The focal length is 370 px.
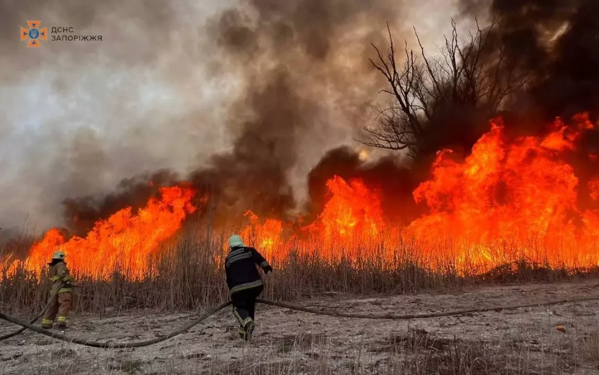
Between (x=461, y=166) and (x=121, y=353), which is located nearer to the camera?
(x=121, y=353)

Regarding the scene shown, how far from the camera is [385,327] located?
6.86 m

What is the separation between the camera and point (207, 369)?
4.73m

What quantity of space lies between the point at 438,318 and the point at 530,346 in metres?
2.44

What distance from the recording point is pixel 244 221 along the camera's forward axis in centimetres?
1086

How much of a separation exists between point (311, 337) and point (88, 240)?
549 inches

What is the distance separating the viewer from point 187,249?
959 centimetres

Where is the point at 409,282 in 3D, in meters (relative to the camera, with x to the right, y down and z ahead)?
(3.26, 2.82, 10.90)

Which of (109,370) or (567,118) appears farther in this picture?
(567,118)

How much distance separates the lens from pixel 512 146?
1631 centimetres

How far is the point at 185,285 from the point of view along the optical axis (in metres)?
9.41

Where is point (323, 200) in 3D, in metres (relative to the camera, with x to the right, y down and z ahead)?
(1.36, 0.70, 20.56)

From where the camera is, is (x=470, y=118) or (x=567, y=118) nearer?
(x=567, y=118)

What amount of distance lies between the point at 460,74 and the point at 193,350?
25.9 metres

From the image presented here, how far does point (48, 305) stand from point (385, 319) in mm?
6619

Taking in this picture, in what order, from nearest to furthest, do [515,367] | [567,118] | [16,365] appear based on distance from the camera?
[515,367], [16,365], [567,118]

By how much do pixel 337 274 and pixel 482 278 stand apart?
4945mm

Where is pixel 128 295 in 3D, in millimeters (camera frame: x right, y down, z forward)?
(-4500, 2848, 9688)

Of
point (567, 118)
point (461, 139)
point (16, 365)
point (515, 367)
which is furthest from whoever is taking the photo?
point (461, 139)

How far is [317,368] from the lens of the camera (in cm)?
450

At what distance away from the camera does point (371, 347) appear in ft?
18.1

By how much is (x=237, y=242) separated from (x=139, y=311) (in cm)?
441

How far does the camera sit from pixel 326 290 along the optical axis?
1098 centimetres
